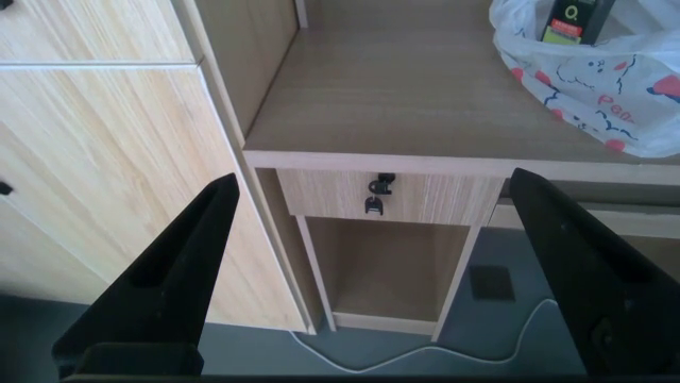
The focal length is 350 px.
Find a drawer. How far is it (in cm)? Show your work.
Location: (444, 200)
Edge pixels: (284, 192), (495, 202)
Size in pixels = sqrt((495 - 284)^2 + (202 - 192)^2) = 211 px
True size: about 27.1 cm
Distance from the camera = focal length * true size / size in pixels = 350 * 27.1 / 211 = 45.0 cm
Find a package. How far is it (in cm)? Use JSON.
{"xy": [606, 83], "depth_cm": 34.3}
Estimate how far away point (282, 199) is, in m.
0.524
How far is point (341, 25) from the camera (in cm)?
57.6
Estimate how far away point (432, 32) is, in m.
0.538
